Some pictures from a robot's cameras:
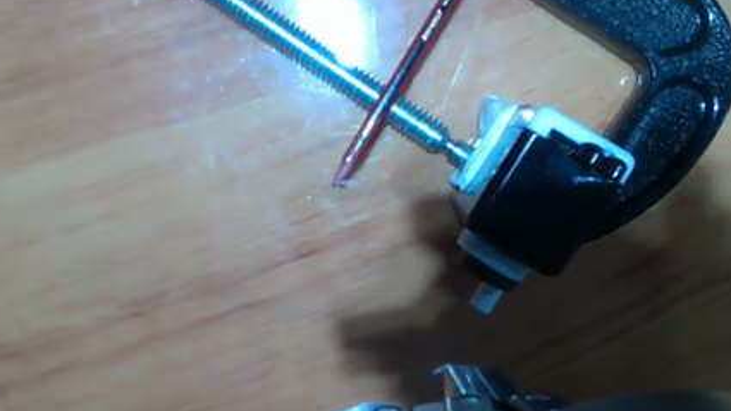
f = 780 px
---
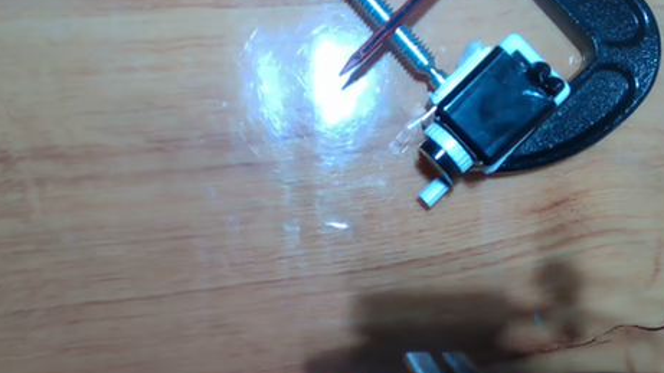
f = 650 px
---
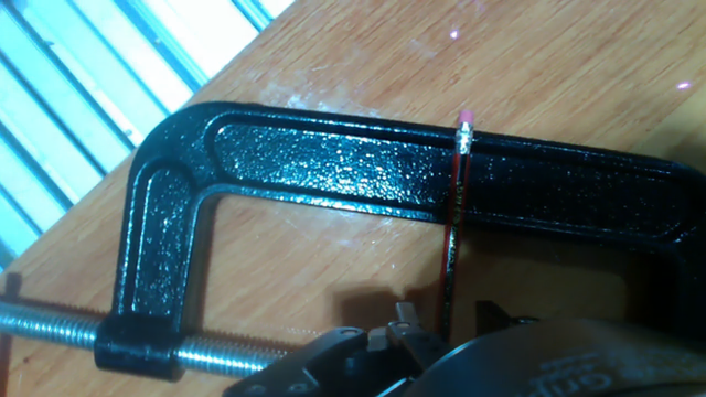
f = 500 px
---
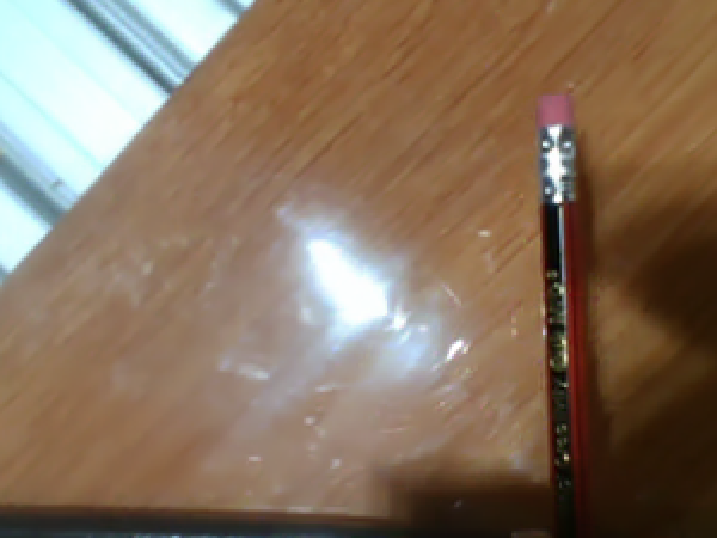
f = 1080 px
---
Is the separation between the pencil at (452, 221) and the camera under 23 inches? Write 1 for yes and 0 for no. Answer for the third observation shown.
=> 1
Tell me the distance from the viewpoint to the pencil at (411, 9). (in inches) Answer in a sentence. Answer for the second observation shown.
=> The pencil at (411, 9) is at a depth of 15.6 inches.
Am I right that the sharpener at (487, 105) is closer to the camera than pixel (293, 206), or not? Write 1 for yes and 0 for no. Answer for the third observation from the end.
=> 1
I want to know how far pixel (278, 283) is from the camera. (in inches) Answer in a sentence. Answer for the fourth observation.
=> From the lens, pixel (278, 283) is about 10.6 inches away.
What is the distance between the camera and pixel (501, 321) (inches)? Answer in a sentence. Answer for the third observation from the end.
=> Pixel (501, 321) sits 16.9 inches from the camera.
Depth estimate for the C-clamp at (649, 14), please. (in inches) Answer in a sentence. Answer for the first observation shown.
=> Looking through the camera, the C-clamp at (649, 14) is about 14.6 inches away.
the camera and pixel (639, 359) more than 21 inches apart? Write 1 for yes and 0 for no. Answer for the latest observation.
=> 0
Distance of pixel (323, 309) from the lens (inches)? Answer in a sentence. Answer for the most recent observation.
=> The estimated depth of pixel (323, 309) from the camera is 10.5 inches.
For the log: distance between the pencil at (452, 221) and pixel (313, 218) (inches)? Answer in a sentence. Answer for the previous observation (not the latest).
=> A straight line from the pencil at (452, 221) to pixel (313, 218) would be 2.7 inches long.
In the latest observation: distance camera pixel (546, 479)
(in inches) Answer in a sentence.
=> From the lens, pixel (546, 479) is about 10.3 inches away.
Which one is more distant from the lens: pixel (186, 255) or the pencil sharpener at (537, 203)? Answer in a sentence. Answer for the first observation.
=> Depth comparison of pixel (186, 255) and the pencil sharpener at (537, 203): the farther is pixel (186, 255).
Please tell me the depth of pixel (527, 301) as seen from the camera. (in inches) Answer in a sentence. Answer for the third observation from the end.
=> Seen from the camera, pixel (527, 301) lies at a depth of 16.9 inches.
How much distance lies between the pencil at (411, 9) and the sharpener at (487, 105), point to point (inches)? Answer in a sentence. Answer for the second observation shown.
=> The vector from the pencil at (411, 9) to the sharpener at (487, 105) has a length of 3.5 inches.
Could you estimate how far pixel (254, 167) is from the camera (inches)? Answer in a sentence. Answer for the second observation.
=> The range from the camera to pixel (254, 167) is 17.0 inches.
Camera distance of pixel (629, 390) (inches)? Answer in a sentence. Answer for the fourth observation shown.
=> From the lens, pixel (629, 390) is about 10.2 inches away.
